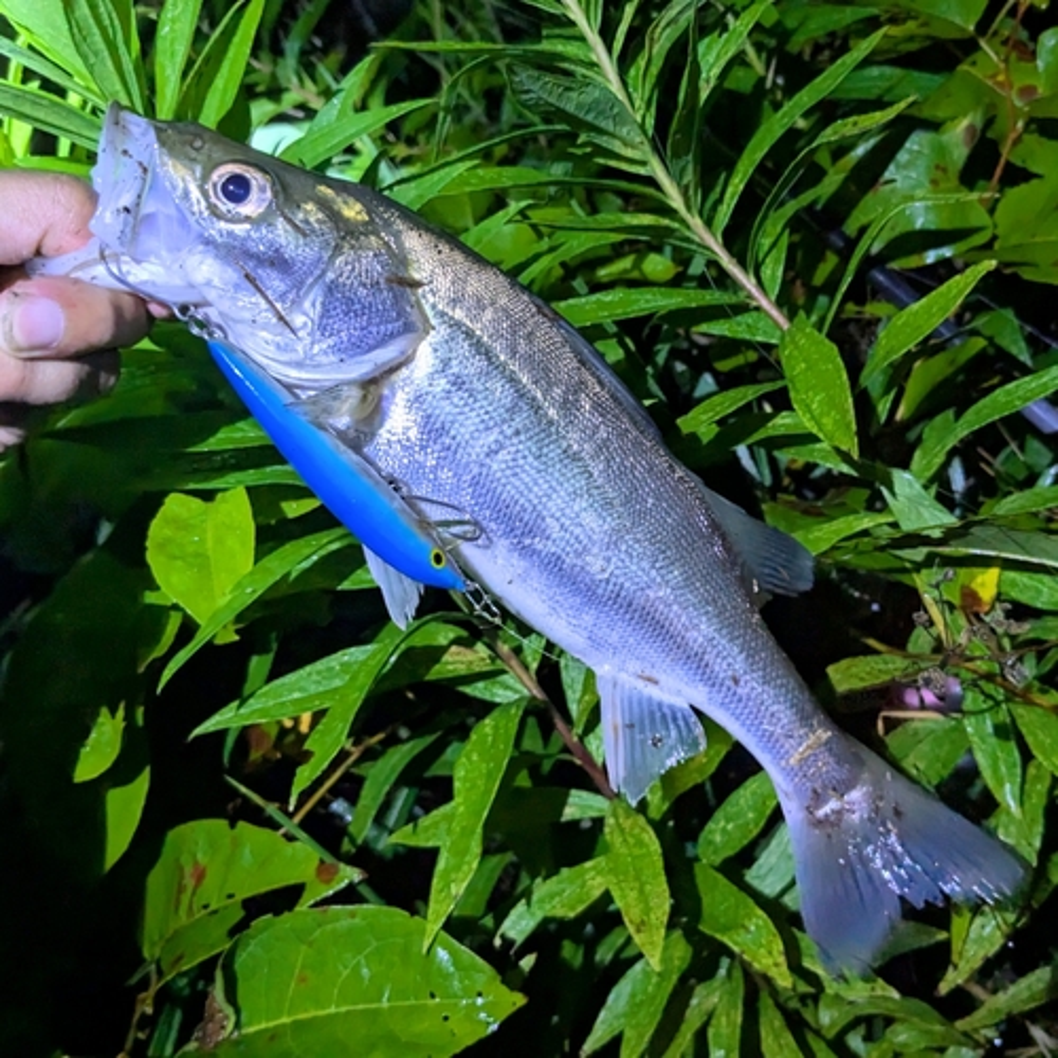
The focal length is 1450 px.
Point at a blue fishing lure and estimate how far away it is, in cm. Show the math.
Pixel: (341, 479)
Endpoints: (210, 343), (455, 589)
Size in pixels = √((455 - 210)² + (589 - 343)²) = 347 px
Real size ≈ 9.3 cm
Distance = focal length × real size / size in pixels = 1450 × 9.3 / 347 = 38.9 cm
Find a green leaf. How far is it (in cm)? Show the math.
Pixel: (470, 811)
Endpoints: (430, 942), (504, 705)
Size in pixels = √((504 - 430)² + (942 - 705)²) = 248 px
Real size ≈ 7.6 cm
Distance = focal length × real size / size in pixels = 1450 × 7.6 / 248 = 44.4 cm
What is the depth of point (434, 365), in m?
0.403
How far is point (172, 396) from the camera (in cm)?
45.4
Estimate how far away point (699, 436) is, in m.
0.483
